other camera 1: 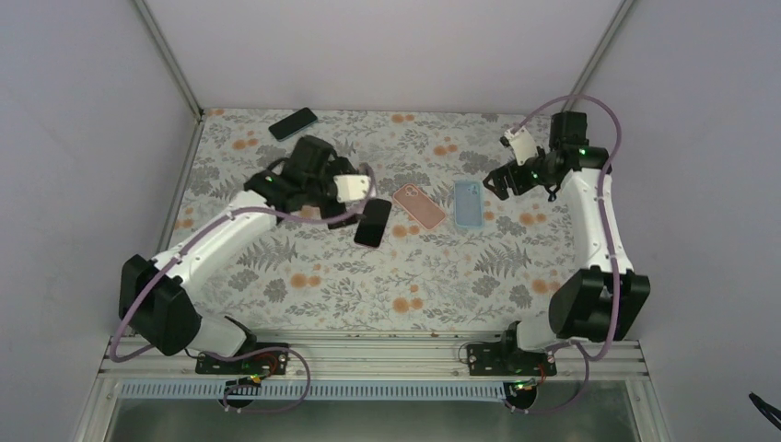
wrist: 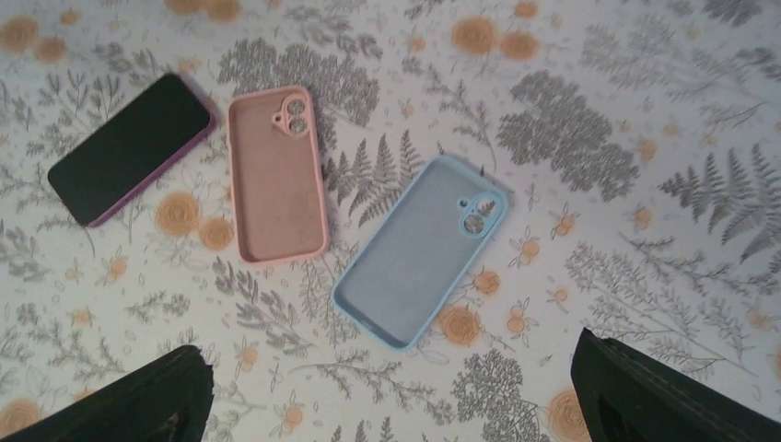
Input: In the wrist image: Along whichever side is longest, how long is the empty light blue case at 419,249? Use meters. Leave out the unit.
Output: 0.154
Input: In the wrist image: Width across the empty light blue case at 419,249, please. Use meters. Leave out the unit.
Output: 0.076
